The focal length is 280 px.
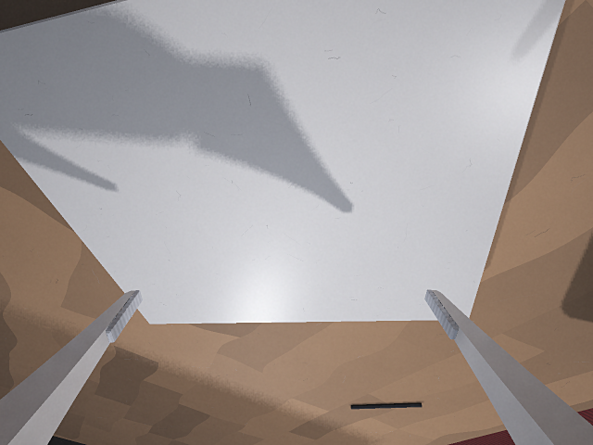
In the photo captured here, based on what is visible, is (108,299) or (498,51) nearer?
(498,51)

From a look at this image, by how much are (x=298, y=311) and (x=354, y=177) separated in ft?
0.365

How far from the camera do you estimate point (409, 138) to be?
12.0 cm

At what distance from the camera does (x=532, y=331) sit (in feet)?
0.722

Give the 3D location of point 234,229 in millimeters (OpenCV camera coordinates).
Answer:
(-35, 4, 160)

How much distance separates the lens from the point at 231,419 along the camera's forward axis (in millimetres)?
407

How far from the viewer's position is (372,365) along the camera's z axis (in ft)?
0.906

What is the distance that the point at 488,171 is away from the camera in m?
0.125

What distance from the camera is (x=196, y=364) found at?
0.314 m

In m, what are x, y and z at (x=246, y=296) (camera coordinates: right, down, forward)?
(-0.034, 0.051, 0.196)

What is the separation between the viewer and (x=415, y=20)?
0.096m

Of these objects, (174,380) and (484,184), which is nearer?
(484,184)

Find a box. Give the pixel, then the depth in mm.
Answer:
(279, 146), 128 mm

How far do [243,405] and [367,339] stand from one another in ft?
0.739

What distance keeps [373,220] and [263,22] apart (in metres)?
0.098

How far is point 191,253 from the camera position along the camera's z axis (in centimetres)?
17.6

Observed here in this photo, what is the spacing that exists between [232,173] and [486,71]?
0.365ft

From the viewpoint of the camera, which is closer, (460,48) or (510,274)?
(460,48)
